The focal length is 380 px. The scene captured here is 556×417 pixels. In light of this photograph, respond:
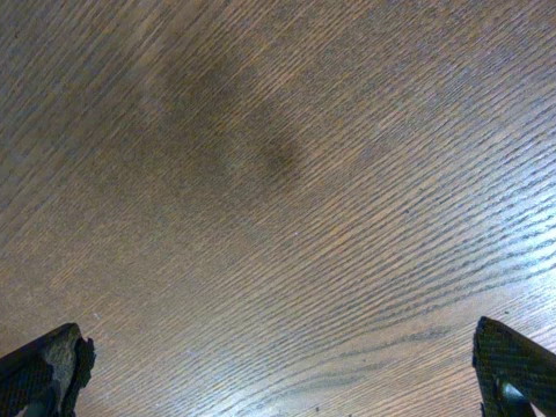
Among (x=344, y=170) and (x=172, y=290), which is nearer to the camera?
(x=344, y=170)

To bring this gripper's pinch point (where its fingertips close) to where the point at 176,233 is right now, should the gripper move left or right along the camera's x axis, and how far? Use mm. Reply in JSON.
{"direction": "left", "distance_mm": 46}

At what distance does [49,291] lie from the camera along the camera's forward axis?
20.6 cm

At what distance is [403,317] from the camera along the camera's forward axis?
0.178 meters

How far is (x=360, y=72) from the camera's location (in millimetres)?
149

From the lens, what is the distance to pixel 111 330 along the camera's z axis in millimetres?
208

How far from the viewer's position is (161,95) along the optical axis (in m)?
0.163

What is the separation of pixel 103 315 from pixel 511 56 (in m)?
0.226

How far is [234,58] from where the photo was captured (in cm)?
15.4

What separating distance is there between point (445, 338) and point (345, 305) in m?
0.049

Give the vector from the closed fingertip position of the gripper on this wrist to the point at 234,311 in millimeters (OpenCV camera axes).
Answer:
(-19, 18, 96)

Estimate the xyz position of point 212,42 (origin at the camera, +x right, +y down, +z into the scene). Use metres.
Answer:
(-0.027, -0.069, 0.153)

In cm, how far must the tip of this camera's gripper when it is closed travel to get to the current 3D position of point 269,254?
8.5

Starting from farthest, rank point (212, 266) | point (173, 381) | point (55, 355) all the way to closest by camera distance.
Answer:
point (173, 381), point (212, 266), point (55, 355)

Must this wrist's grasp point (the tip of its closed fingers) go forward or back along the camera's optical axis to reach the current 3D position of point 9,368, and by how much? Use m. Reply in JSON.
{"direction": "back", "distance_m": 0.028}

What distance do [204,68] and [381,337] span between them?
0.487 ft

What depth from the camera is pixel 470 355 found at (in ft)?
0.293

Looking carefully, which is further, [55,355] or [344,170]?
[344,170]

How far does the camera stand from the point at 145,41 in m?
0.157

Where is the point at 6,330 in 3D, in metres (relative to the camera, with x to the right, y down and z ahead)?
(-0.165, 0.074, 0.221)

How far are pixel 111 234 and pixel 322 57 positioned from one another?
0.433 ft

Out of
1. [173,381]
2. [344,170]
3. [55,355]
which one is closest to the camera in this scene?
[55,355]

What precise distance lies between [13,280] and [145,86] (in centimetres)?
14.1

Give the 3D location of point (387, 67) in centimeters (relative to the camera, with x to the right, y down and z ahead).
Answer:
(4.2, -5.5, 14.7)

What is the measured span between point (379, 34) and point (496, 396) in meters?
0.124

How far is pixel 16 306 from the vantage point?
21.3 cm

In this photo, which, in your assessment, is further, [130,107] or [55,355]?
[130,107]
